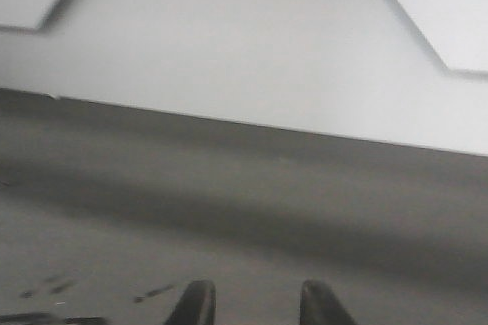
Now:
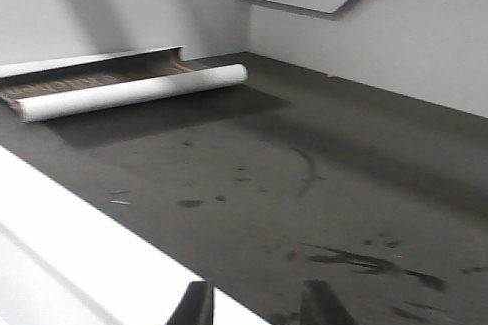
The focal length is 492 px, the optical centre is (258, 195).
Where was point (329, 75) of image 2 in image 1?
[54, 96]
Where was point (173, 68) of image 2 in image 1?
out of view
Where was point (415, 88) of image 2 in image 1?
[143, 99]
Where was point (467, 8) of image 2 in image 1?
[166, 12]
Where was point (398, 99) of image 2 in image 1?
[126, 113]
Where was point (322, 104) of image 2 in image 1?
[33, 131]
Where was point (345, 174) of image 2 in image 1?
[30, 211]
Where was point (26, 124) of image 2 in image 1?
out of view
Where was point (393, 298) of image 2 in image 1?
out of view
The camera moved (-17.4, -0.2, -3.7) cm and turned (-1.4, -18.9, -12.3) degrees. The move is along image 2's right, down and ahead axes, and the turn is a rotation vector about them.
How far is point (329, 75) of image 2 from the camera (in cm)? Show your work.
Same point in image 1: (54, 96)
Lens distortion: small
Without the rotation = (54, 96) rotated by (1.4, 18.9, 12.3) degrees = (250, 69)
Disparity in x = 250 − 329 = -79 px
Pixels from centre = 250 − 258 = -8 px
Depth = (focal length × move right − pixels from centre × move ahead) / disparity = (492 × (-17.4) − (-8) × (-3.7)) / (-79) = (-8560.8 − 29.6) / (-79) = -8590.4 / (-79) = 108.7 cm
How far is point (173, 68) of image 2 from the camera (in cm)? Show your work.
Same point in image 1: out of view, so can't triangulate
Estimated depth ≈ 100.4 cm
